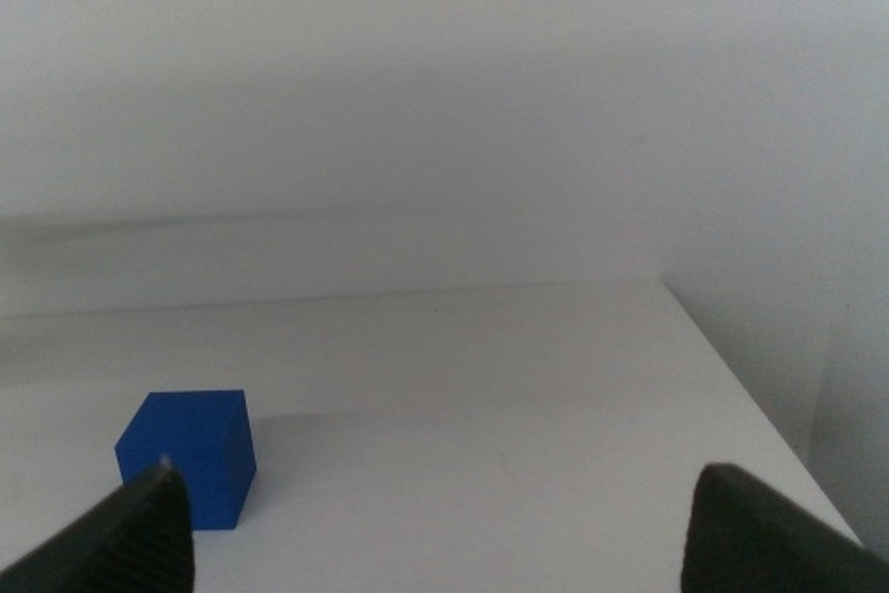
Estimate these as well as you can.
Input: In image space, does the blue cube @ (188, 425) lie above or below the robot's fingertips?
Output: Above
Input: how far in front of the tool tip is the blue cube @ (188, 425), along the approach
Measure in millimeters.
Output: About 255 mm
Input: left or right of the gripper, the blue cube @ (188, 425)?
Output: Left
